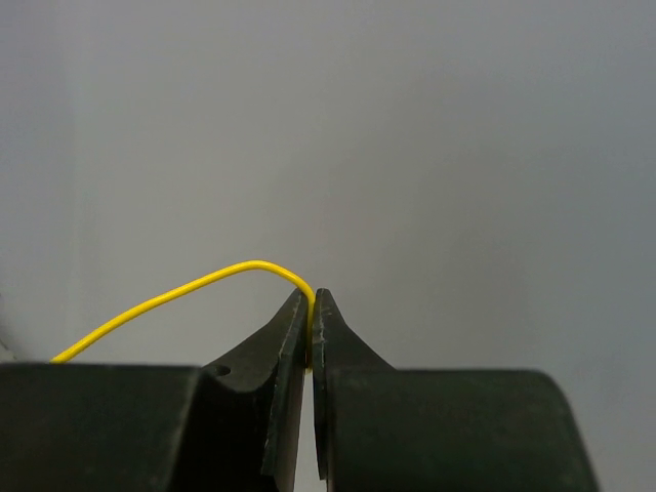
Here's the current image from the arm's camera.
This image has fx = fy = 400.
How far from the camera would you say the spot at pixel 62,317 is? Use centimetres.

Approx. 41.2cm

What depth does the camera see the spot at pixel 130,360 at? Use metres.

Approx. 0.364m

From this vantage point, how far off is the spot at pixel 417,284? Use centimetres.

Approx. 19.1cm

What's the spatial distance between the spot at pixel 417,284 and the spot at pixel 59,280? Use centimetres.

Approx. 34.8cm

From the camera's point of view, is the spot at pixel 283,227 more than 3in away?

Yes

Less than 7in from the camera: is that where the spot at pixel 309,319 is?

Yes

